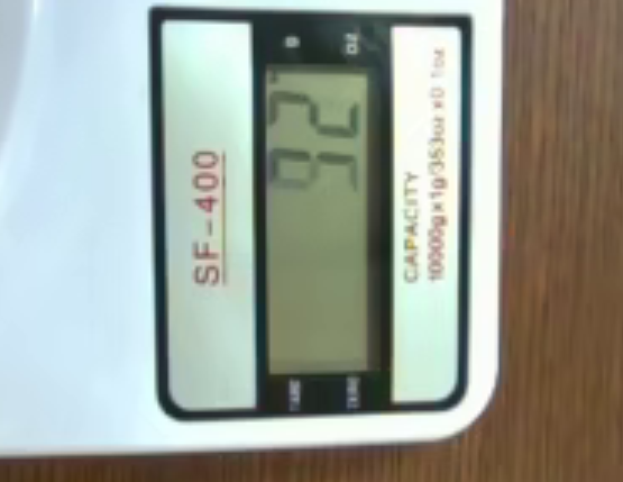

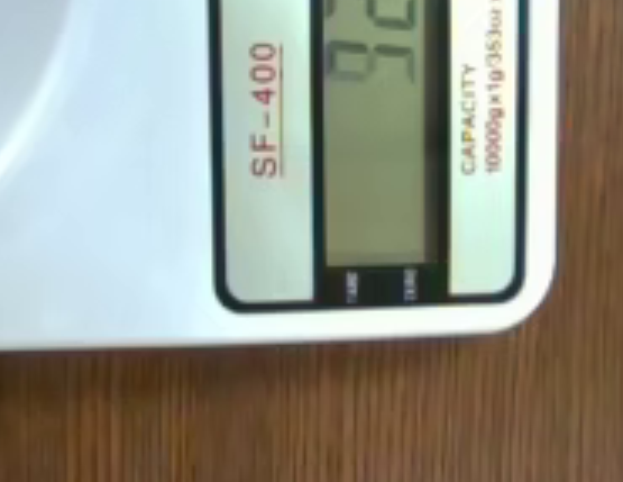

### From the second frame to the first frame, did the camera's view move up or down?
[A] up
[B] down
A

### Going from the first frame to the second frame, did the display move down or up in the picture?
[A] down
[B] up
B

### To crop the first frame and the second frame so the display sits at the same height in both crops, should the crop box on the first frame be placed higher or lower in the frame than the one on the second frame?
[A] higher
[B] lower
B

